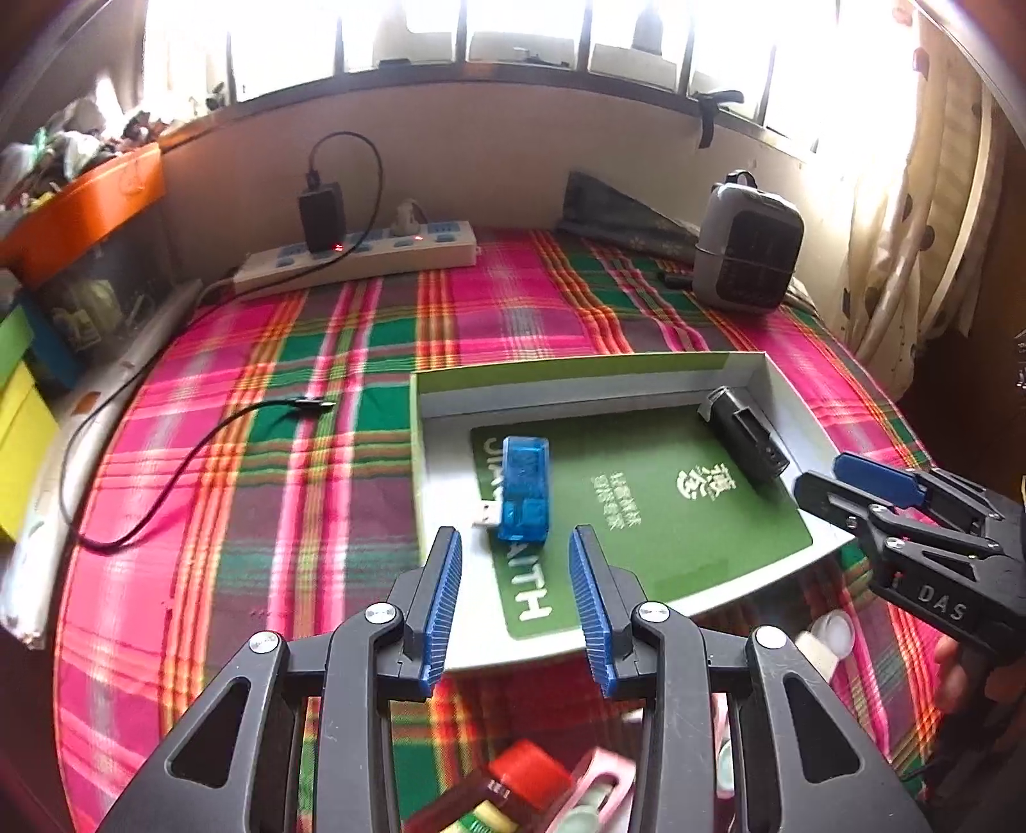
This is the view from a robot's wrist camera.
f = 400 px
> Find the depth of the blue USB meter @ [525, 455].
19 centimeters.
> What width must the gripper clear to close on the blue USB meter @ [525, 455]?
2 centimeters.
